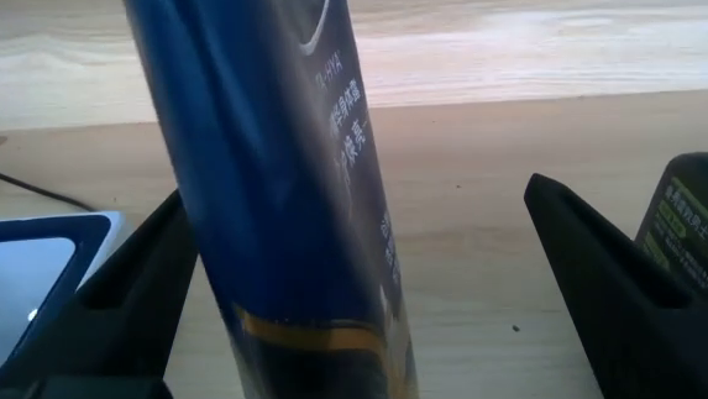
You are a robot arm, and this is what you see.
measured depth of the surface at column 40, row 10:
35.0 centimeters
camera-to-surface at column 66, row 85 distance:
39.6 centimeters
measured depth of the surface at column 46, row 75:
39.0 centimeters
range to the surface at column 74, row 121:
42.6 centimeters
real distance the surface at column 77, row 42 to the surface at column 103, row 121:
8.5 centimeters
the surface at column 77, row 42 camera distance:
36.6 centimeters
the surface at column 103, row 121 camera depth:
42.3 centimeters
